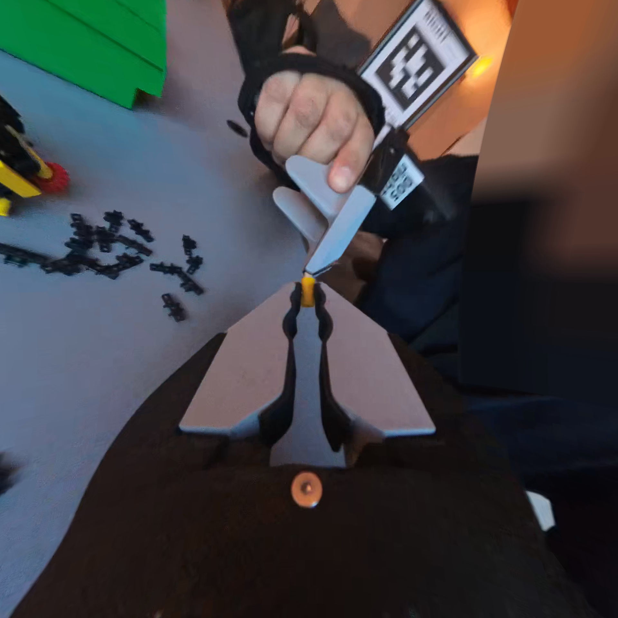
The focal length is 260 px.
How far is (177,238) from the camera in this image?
20.9cm

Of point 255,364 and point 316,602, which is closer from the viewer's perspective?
point 316,602

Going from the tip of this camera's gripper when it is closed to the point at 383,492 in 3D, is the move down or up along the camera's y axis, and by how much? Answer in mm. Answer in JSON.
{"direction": "down", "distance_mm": 50}

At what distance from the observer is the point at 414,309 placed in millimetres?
346

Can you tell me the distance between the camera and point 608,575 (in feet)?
0.628

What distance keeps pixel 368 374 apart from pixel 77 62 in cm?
33.9

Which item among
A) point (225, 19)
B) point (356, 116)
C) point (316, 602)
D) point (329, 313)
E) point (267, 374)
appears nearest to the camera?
point (316, 602)

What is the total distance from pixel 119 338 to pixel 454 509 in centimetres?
16.5

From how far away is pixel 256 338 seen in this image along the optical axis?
0.304 ft

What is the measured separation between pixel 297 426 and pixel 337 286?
0.242 metres

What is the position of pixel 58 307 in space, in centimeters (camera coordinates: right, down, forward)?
(-13.0, -0.1, 13.4)

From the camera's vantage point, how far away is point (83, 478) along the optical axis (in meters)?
0.107

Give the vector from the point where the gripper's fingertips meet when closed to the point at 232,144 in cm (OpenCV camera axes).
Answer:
(-10.7, -21.6, 21.0)

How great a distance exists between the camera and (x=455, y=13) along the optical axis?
3.656m

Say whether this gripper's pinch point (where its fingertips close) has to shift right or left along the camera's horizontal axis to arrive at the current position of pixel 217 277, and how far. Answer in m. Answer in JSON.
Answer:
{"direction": "left", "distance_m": 0.075}

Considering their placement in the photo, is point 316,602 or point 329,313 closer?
point 316,602

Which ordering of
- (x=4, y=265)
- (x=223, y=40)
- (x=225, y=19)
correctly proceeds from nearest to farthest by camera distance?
(x=4, y=265)
(x=223, y=40)
(x=225, y=19)

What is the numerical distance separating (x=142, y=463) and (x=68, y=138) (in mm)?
257

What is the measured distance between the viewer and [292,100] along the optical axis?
169 mm

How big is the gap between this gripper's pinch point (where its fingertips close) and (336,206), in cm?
5.2

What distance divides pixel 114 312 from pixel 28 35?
237 mm

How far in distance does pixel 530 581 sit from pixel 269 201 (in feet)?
1.188

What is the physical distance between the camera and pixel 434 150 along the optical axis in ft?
13.244

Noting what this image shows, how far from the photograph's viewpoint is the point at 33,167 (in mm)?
128

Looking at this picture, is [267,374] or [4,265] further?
[4,265]

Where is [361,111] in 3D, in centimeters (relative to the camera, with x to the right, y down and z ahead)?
(3.8, -14.1, 18.6)

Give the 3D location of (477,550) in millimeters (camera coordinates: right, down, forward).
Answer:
(28, 40, 43)
